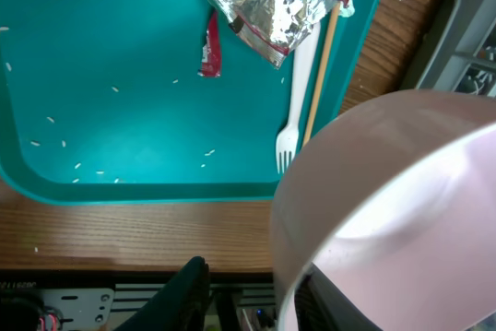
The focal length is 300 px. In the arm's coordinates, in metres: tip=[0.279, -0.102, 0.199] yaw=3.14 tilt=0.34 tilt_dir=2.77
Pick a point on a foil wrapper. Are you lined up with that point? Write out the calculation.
Foil wrapper: at (271, 22)
Where the gripper would land: (177, 81)
Error right in the image ≈ 0.075 m
Error up in the image ≈ 0.048 m
Image right, in the arm's axes = (cos(yaw), sin(yaw)) = (cos(3.14), sin(3.14)) = (-1.000, 0.002)
Image up, in the arm's axes = (-sin(yaw), cos(yaw)) = (-0.002, -1.000)
Move = error right × image right + error up × image up = 0.075 × (-1.000, 0.002) + 0.048 × (-0.002, -1.000) = (-0.075, -0.048) m
Target = tip + move = (0.279, -0.102) + (-0.075, -0.048) = (0.204, -0.150) m
Length of the move = √((-0.075)² + (-0.048)²) = 0.089 m
Lined up (within 0.02 m)? 0.089 ≥ 0.02, so no
